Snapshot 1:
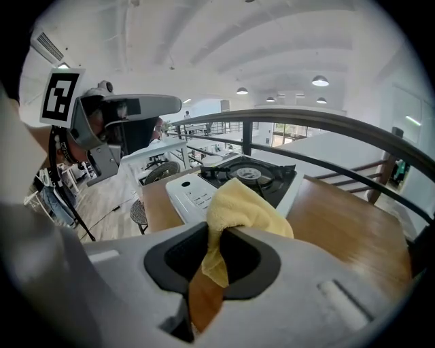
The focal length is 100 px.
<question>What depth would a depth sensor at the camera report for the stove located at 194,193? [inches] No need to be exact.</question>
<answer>9 inches</answer>
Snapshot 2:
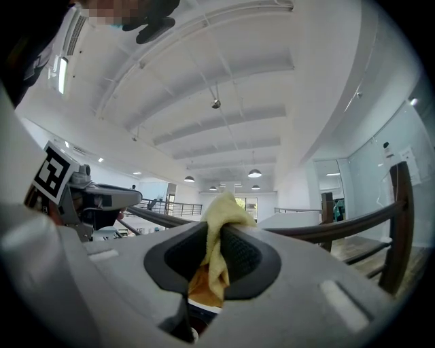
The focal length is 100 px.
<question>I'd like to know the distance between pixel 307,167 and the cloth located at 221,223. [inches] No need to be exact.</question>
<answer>136 inches</answer>
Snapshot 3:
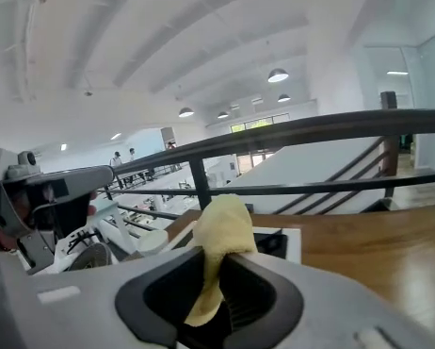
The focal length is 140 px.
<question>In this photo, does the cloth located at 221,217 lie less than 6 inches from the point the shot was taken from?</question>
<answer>yep</answer>
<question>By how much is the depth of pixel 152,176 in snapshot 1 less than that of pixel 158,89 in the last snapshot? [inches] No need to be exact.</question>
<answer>141 inches</answer>
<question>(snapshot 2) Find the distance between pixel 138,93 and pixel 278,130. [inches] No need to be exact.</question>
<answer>182 inches</answer>
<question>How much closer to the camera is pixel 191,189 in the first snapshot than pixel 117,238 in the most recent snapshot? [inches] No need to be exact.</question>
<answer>51 inches</answer>
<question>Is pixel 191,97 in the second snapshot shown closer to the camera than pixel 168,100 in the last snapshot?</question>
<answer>yep</answer>
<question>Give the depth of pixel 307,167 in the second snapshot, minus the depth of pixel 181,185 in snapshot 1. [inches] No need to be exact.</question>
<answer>82 inches</answer>
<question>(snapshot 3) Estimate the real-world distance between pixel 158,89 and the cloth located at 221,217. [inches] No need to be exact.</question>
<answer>228 inches</answer>
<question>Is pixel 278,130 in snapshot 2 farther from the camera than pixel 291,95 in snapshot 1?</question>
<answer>nope</answer>
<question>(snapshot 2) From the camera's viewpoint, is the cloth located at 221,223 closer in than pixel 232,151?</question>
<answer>yep</answer>
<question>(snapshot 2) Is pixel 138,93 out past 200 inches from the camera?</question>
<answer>nope</answer>
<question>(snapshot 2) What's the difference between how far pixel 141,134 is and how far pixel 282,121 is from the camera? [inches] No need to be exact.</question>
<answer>33 inches</answer>
